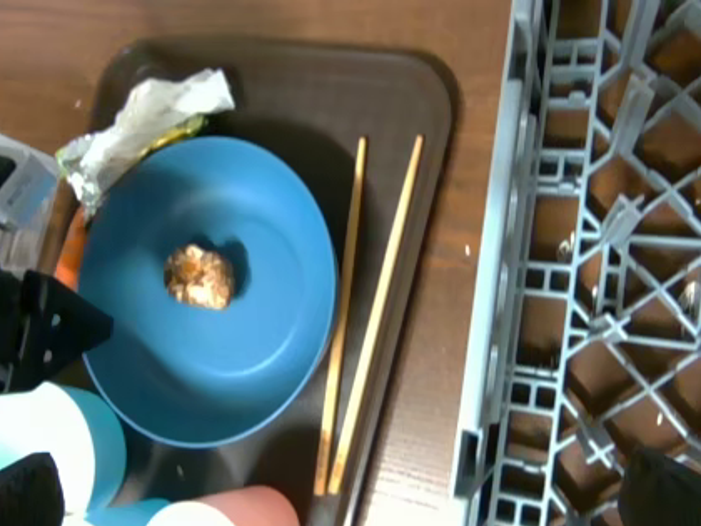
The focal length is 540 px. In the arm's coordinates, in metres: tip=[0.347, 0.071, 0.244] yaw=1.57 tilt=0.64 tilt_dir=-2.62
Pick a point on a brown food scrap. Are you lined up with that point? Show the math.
Brown food scrap: at (201, 283)
Spot straight below the gripper: (468, 416)
Error right in the picture ~ -0.190 m
Error up in the picture ~ 0.077 m
Picture right, in the arm's axes = (cos(yaw), sin(yaw)) = (cos(1.57), sin(1.57)) = (0.001, 1.000)
Picture up, in the arm's axes = (-sin(yaw), cos(yaw)) = (-1.000, 0.001)
Move = error right * picture right + error up * picture up = -0.190 * (0.001, 1.000) + 0.077 * (-1.000, 0.001) = (-0.077, -0.190) m
New position = tip + move = (0.347, 0.071) + (-0.077, -0.190) = (0.270, -0.119) m
Length of the move = sqrt((-0.077)**2 + (-0.190)**2) = 0.205 m
Lined up (within 0.02 m)? 0.205 >= 0.02, so no
